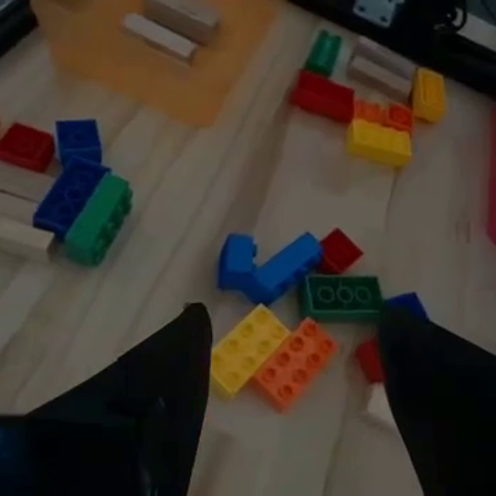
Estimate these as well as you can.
<question>Going by the picture alone, is the red block located at (25, 146) up or down from the studded yellow plastic brick located at (248, 345)? One word.</question>
<answer>Up.</answer>
<question>I'm curious, is the studded yellow plastic brick located at (248, 345) narrower than 0.01 meters?</question>
<answer>No.</answer>
<question>In this wrist-camera shot, is the studded yellow plastic brick located at (248, 345) to the right or the left of the small blue plastic brick located at (77, 131)?</question>
<answer>Right.</answer>
